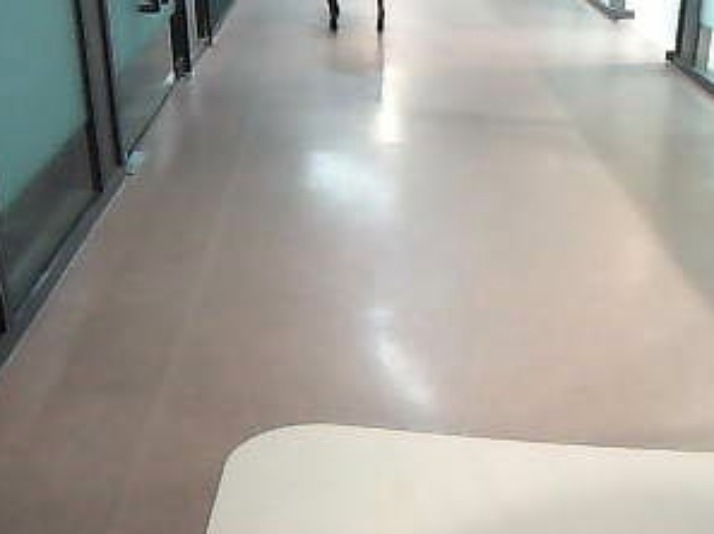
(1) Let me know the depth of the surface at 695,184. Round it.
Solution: 356 cm
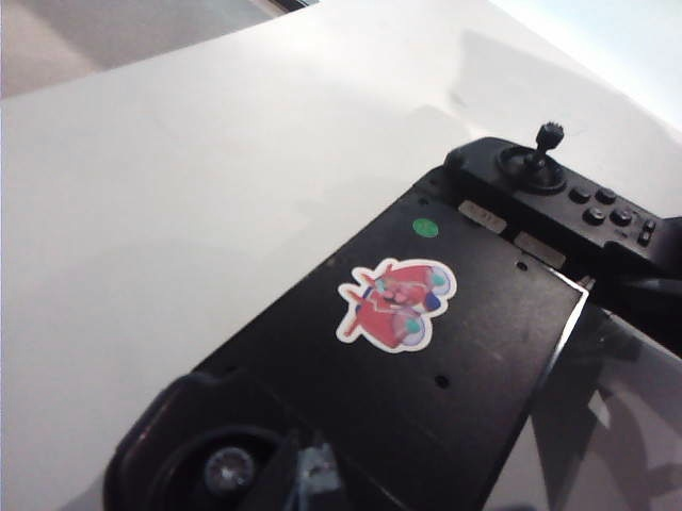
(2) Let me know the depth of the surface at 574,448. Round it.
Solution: 18 cm
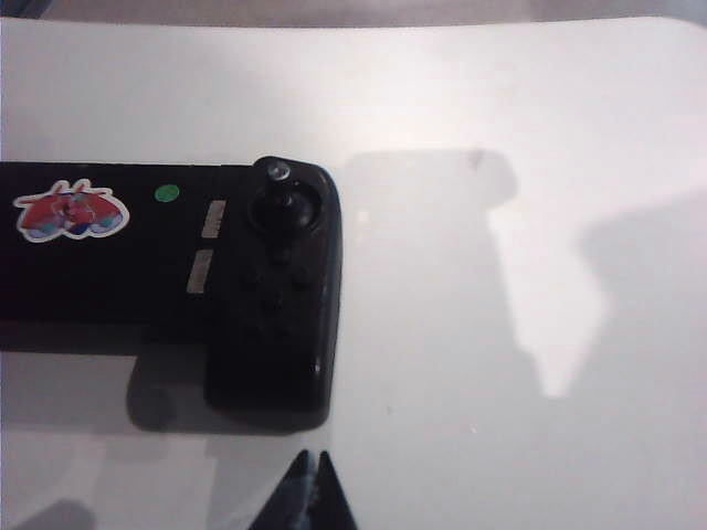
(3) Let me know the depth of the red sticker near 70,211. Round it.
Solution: 21 cm
